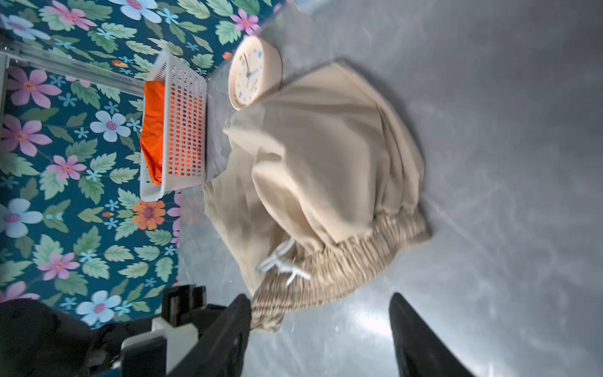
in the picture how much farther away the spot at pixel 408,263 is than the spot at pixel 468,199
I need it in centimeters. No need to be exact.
4
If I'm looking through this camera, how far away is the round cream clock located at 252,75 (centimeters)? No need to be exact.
39
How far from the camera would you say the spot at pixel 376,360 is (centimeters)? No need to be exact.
24
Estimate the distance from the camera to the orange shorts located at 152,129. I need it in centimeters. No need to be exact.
63
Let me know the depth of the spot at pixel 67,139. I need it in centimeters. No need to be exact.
64
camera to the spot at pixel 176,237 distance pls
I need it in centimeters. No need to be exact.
81
